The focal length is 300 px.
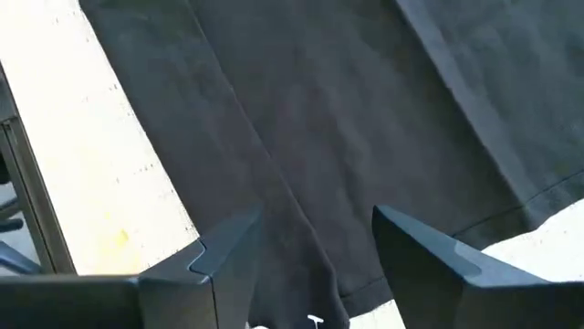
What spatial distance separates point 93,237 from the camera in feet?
0.60

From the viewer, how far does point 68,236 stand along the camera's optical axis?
0.18m

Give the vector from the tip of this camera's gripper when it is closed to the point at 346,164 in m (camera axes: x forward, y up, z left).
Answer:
(0.064, 0.019, -0.021)

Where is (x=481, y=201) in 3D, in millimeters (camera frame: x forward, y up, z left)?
(168, -20, -108)

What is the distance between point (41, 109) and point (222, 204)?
0.13m

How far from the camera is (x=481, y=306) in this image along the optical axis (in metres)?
0.05

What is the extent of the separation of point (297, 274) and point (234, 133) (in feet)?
0.30

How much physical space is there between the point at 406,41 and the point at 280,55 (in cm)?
7.4

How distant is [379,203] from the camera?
0.563 feet

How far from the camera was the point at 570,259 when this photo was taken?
16.4 cm

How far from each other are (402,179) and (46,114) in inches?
8.89

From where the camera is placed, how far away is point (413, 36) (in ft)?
0.56

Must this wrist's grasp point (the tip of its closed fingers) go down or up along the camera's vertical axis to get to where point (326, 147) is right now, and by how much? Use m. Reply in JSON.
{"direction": "up", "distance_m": 0.029}

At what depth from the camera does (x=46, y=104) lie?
18.8cm

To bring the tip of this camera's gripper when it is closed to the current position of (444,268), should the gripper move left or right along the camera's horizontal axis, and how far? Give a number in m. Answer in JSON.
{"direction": "right", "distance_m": 0.023}

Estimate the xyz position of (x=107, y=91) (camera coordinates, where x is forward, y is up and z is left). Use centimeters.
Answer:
(18.5, 4.7, 11.6)

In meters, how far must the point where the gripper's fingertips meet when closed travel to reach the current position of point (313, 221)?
0.07

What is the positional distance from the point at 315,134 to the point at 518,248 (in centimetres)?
13.2

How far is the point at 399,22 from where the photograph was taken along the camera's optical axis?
0.17 m

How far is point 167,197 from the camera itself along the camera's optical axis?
0.595 feet

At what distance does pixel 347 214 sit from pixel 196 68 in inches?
5.00

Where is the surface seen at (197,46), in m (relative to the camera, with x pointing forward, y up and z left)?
(0.183, 0.074, 0.058)
